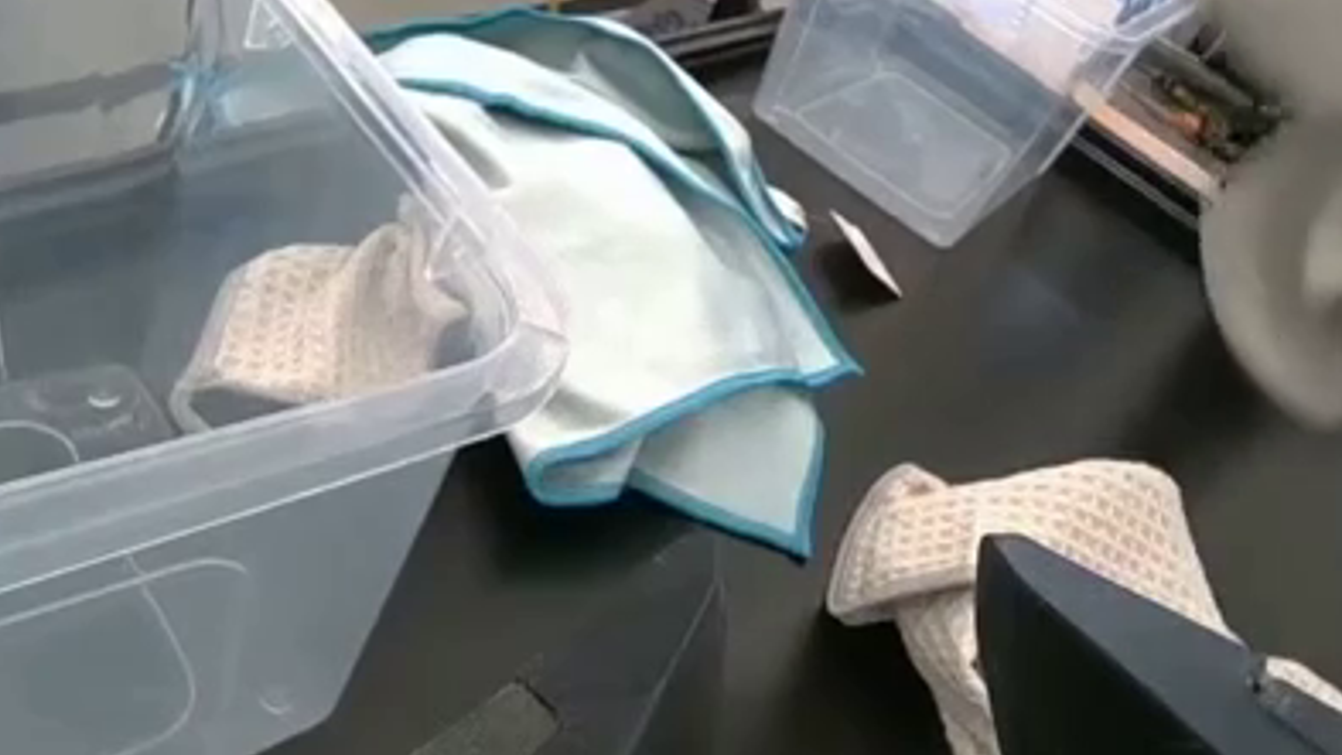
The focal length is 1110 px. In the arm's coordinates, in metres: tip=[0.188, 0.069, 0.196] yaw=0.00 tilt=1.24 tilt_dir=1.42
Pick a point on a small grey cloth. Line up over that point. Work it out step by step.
Small grey cloth: pixel (326, 322)
Going straight down, the gripper lands: below the picture
Error right in the picture: about -0.073 m
Error up in the picture: about 0.152 m
Picture right, in the arm's axes = (cos(yaw), sin(yaw)) = (cos(0.00), sin(0.00)) = (1.000, 0.000)
Picture up, in the arm's axes = (-sin(yaw), cos(yaw)) = (0.000, 1.000)
Move = error right * picture right + error up * picture up = -0.073 * (1.000, 0.000) + 0.152 * (0.000, 1.000) = (-0.073, 0.152) m
New position = tip + move = (0.188, 0.069) + (-0.073, 0.152) = (0.115, 0.221) m
Distance to move = sqrt((-0.073)^2 + 0.152^2) = 0.169 m
Lined up before the move (within 0.02 m)? 0.169 >= 0.02, so no
